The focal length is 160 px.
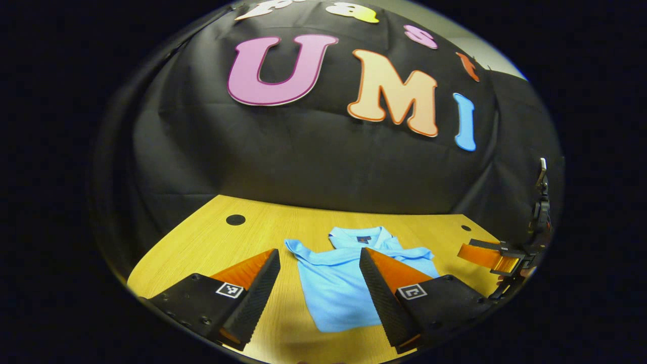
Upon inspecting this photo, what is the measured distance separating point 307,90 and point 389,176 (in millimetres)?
380

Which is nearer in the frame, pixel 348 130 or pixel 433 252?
pixel 433 252

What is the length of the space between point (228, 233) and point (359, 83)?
1.857ft

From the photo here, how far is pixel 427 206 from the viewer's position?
0.526m

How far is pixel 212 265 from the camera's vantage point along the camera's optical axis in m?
0.207

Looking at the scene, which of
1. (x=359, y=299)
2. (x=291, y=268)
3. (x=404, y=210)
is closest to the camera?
(x=359, y=299)

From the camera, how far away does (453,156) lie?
0.454m

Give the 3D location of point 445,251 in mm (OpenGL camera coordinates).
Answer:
(327, -200, -307)

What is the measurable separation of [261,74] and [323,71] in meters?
0.187

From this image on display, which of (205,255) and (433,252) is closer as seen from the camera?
(205,255)

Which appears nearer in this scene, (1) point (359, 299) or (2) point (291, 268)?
(1) point (359, 299)

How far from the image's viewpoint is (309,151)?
0.435 m

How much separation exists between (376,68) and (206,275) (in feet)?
2.346

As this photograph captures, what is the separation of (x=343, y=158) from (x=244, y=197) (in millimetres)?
337

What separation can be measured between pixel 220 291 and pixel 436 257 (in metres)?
0.428

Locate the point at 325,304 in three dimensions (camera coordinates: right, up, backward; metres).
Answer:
(0.002, -0.202, -0.182)

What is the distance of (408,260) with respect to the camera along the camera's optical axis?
0.288 meters

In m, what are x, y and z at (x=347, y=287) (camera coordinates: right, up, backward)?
(0.040, -0.193, -0.219)

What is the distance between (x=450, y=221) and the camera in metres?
0.482

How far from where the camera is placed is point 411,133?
0.432 m

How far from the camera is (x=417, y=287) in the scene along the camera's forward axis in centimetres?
6.4

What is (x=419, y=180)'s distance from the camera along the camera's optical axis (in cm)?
48.4

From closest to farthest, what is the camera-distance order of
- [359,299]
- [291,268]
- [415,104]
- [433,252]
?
1. [359,299]
2. [291,268]
3. [433,252]
4. [415,104]
